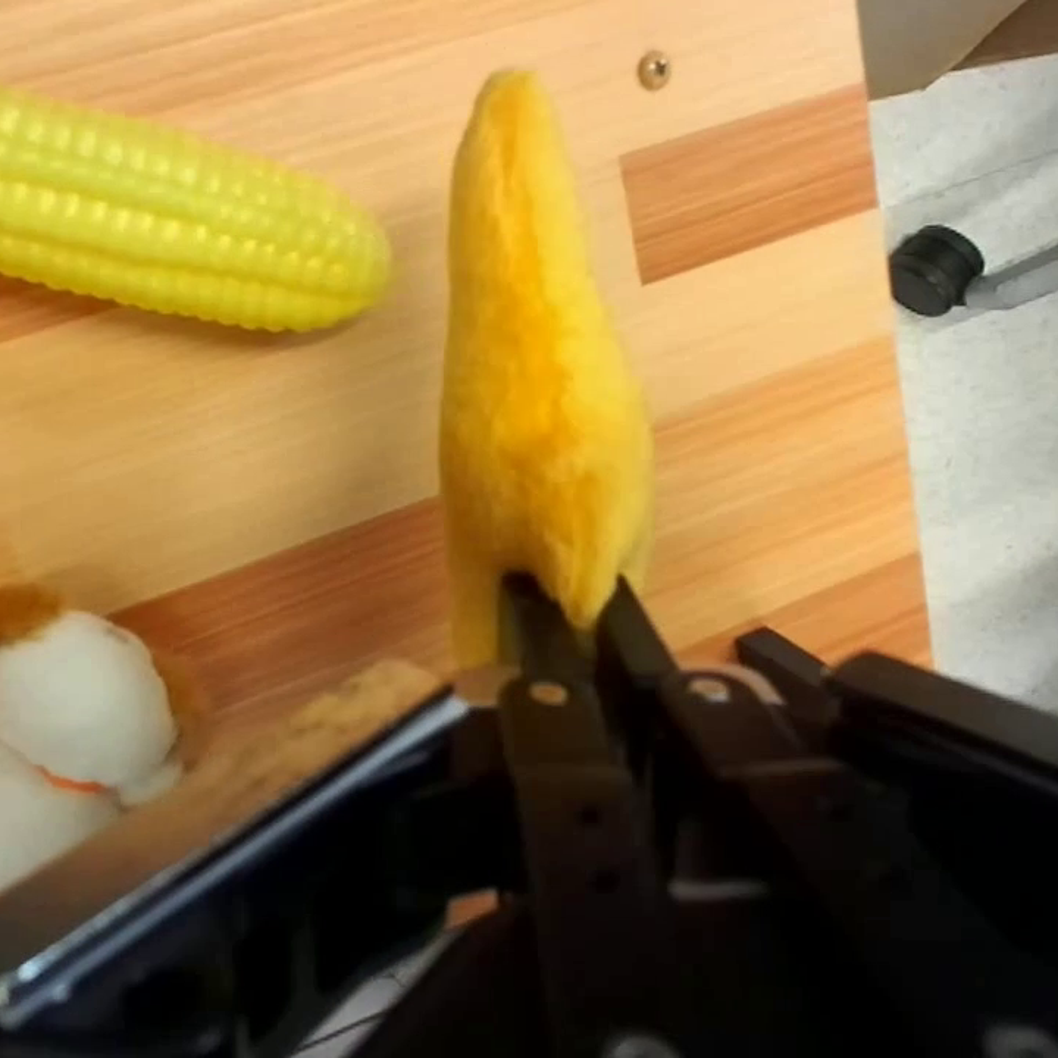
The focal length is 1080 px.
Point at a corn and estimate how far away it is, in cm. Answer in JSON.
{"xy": [80, 200], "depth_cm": 17.9}
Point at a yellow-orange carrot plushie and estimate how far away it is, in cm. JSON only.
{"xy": [544, 401], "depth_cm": 16.0}
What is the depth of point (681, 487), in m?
0.257
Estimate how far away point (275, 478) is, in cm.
22.9
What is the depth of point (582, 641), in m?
0.152
